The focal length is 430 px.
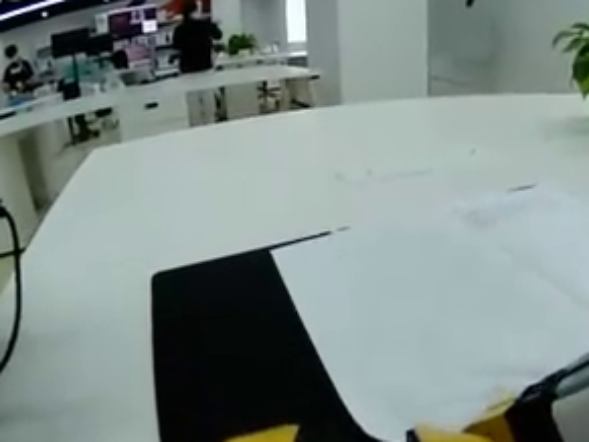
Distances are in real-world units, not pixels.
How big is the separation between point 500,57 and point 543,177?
113.36 inches

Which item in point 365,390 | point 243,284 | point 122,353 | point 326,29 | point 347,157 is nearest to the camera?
point 365,390

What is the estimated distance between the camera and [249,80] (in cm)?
236.0

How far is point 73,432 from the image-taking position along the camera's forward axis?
218mm

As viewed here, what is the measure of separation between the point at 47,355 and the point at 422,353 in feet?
0.928

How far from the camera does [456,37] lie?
3197mm

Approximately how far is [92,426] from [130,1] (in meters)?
7.253

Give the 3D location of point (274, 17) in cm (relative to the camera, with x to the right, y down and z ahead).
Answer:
(-41.5, -329.7, 639.3)

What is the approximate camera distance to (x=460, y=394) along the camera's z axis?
0.701 feet

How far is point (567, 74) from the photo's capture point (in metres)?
2.312

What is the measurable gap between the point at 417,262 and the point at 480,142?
0.460m

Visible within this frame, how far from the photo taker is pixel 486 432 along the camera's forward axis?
13.4cm

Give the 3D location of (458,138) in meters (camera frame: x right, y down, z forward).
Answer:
(0.300, -0.155, 0.739)

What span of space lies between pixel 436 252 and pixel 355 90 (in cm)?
265.5

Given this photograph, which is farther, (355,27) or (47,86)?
(47,86)

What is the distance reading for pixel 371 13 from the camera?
104.48 inches

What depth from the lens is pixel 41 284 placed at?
0.391 m

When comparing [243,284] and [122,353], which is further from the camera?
[243,284]

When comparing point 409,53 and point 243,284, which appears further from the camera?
point 409,53

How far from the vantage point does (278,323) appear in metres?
0.303

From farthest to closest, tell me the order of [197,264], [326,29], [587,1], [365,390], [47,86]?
[47,86] > [326,29] > [587,1] > [197,264] > [365,390]

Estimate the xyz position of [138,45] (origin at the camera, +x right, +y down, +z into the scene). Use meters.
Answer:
(-1.869, -2.016, 4.454)

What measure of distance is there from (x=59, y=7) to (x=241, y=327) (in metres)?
7.429
